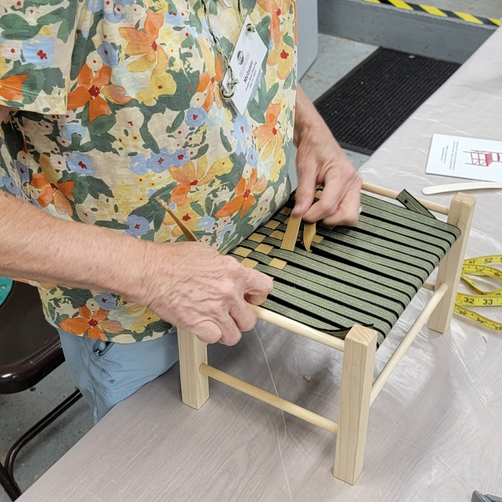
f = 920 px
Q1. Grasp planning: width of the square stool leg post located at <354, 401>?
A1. 3.2 cm

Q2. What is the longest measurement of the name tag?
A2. 11.9 cm

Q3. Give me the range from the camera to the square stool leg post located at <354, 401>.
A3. 108.3 cm

